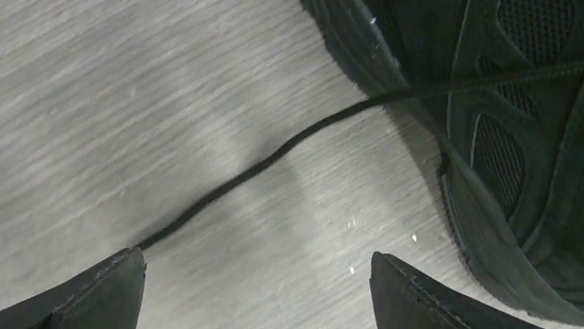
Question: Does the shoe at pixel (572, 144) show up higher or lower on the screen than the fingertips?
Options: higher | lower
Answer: higher

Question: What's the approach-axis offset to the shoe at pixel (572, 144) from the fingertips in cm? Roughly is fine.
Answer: 2 centimeters.

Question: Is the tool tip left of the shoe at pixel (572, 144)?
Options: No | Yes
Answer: Yes

